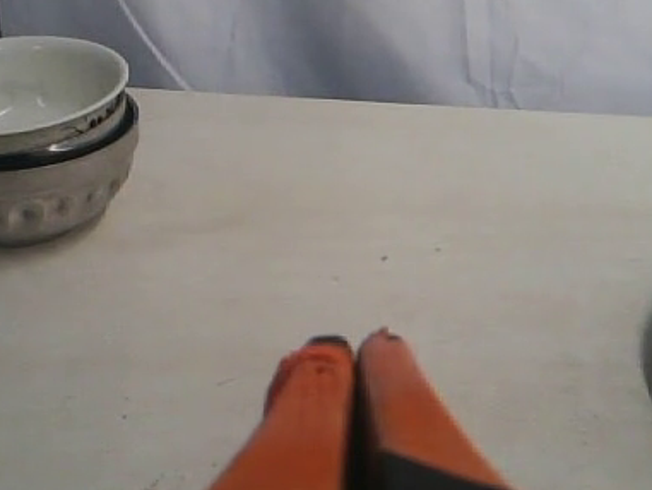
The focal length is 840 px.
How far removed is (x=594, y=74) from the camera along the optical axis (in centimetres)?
73.6

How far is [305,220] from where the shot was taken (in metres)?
0.528

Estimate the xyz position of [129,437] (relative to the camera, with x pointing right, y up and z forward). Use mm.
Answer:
(-84, -82, 373)

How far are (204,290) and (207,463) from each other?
11.9 cm

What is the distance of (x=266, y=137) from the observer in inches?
24.40

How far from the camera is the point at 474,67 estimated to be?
2.411 feet

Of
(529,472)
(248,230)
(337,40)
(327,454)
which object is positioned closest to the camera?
(327,454)

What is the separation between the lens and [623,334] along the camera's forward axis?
451 millimetres

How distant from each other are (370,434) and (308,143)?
0.535m

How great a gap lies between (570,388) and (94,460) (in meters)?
0.221

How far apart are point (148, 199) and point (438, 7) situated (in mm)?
320

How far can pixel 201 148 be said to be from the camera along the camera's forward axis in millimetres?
600

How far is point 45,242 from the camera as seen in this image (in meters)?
0.490

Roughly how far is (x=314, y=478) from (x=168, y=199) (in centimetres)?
47.0

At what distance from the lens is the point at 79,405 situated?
0.388 meters

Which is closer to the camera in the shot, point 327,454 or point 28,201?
point 327,454

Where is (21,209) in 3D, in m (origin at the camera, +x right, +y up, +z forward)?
(-0.157, 0.019, 0.440)

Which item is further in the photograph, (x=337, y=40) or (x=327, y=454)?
(x=337, y=40)

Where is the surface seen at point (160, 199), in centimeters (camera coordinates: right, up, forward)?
(-10.6, 2.9, 53.8)

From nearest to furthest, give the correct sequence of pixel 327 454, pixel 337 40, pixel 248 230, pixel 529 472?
pixel 327 454 < pixel 529 472 < pixel 248 230 < pixel 337 40

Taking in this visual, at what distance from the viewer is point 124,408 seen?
0.387m

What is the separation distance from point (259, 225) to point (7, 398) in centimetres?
18.3
